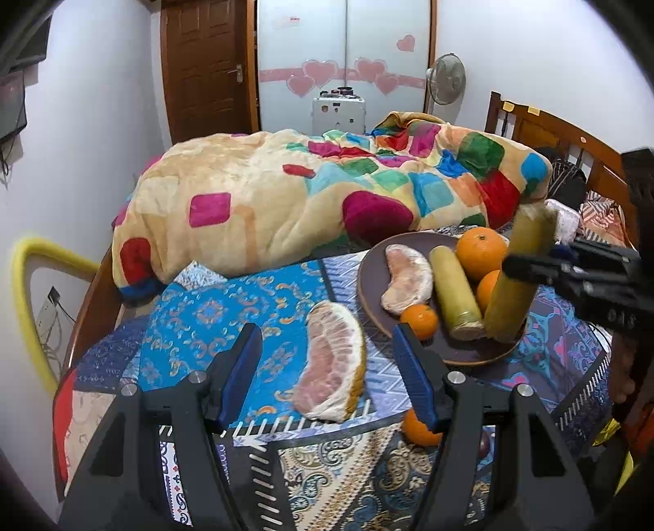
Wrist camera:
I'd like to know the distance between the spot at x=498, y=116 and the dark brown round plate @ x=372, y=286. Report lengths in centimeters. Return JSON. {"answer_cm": 171.1}
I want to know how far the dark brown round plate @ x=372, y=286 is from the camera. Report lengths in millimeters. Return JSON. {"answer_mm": 246}
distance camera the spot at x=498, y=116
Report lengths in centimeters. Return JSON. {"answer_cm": 114.9}
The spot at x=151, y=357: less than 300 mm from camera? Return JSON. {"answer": true}
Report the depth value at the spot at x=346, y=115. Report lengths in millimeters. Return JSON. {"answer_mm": 1443}
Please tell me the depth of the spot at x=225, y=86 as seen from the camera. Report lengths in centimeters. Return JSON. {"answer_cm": 178.5}
